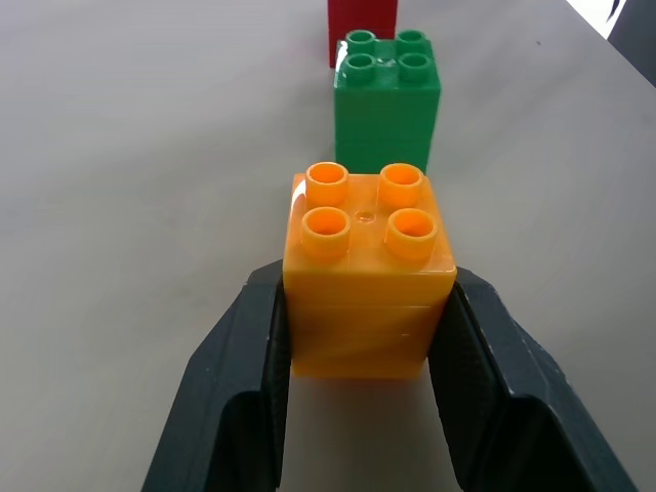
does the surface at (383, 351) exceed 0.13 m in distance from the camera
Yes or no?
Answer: No
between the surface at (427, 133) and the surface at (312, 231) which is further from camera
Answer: Farther: the surface at (427, 133)
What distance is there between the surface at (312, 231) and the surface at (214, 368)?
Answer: That's roughly 0.029 m.
